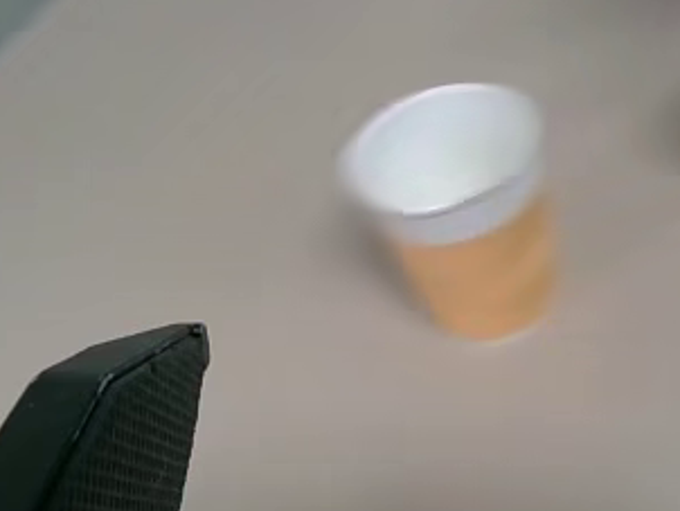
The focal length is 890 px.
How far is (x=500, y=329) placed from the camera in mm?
359

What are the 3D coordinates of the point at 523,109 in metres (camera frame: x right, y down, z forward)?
(0.069, -0.055, 0.332)

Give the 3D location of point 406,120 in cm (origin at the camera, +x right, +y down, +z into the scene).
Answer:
(2.7, -5.4, 35.9)

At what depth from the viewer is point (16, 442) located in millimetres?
71

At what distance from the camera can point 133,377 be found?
8.2 centimetres

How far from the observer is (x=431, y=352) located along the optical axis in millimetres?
367

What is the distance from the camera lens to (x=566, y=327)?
1.156ft

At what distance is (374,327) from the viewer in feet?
1.27

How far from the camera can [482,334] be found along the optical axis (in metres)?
0.36

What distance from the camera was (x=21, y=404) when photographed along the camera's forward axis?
3.00 inches

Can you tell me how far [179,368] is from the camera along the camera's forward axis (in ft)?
0.32
